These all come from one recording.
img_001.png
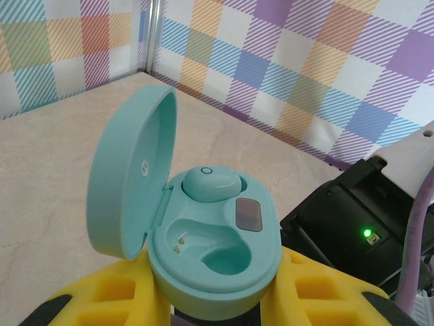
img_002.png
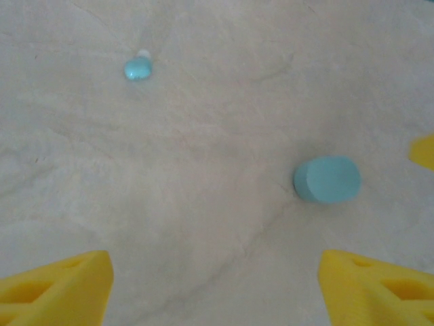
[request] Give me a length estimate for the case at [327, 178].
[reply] About 0.062 meters
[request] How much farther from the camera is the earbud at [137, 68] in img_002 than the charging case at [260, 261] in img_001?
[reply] 0.143 meters
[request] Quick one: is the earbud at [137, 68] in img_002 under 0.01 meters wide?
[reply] Nope
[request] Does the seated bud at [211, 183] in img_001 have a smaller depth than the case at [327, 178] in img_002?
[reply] Yep
